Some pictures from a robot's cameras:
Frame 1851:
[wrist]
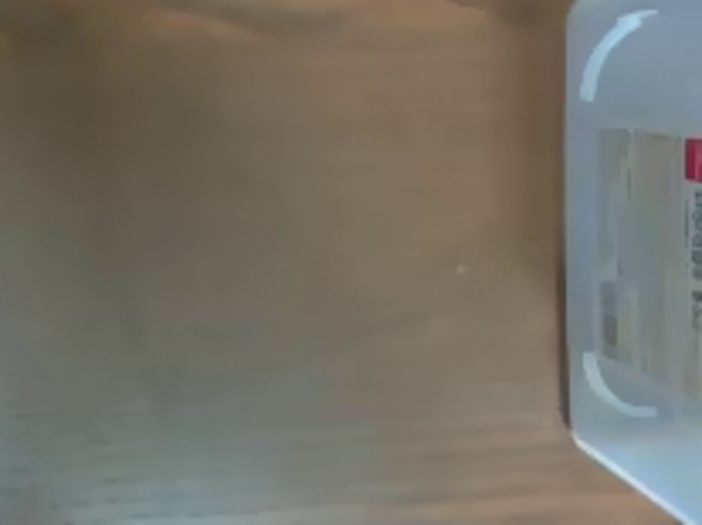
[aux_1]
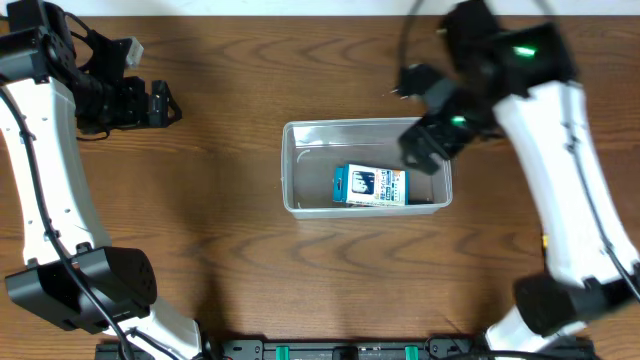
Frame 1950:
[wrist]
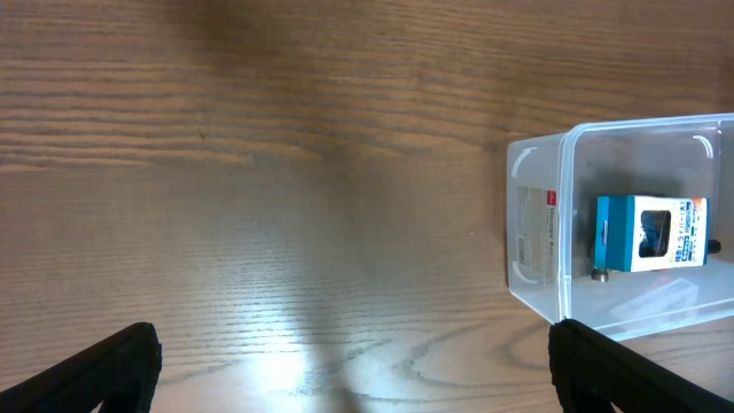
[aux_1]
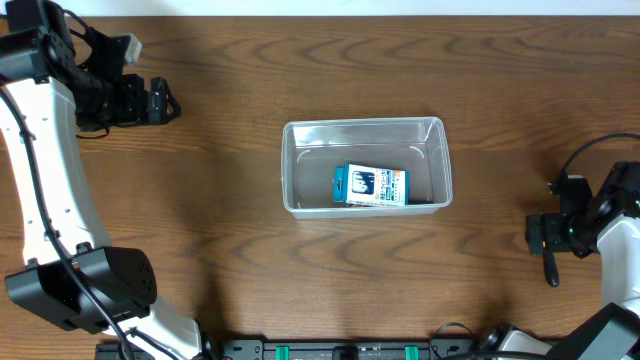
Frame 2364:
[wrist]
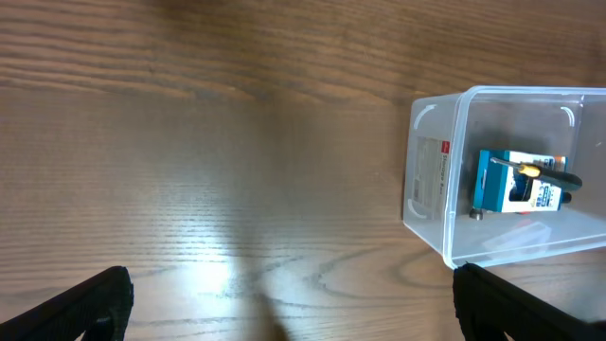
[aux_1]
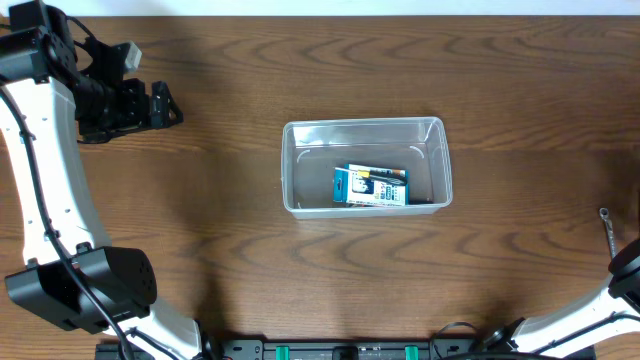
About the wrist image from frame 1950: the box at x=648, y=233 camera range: 0.373 meters
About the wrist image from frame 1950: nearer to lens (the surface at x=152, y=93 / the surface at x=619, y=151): the surface at x=152, y=93
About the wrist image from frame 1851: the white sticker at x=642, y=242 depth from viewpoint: 0.360 meters
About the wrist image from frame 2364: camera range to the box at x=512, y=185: 0.376 meters
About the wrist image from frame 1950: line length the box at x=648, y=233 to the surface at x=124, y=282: 0.493 meters
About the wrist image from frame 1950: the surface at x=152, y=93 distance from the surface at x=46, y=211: 0.124 meters
